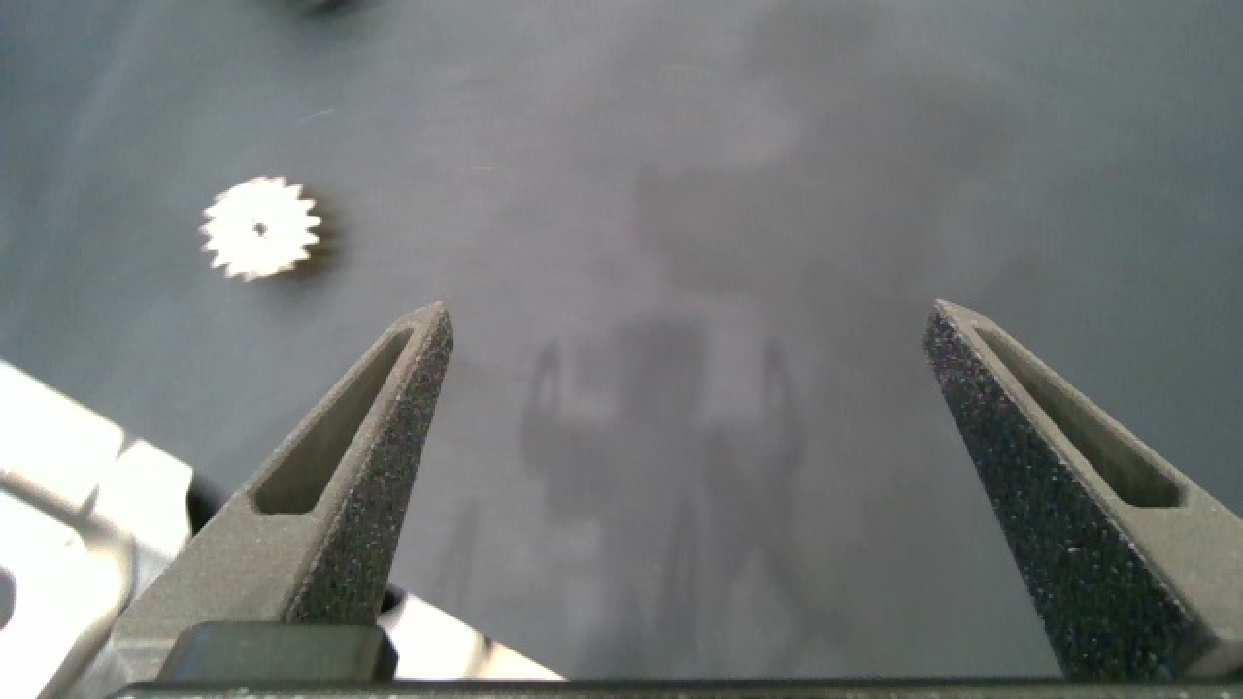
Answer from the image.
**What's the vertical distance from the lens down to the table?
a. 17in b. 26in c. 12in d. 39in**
c.

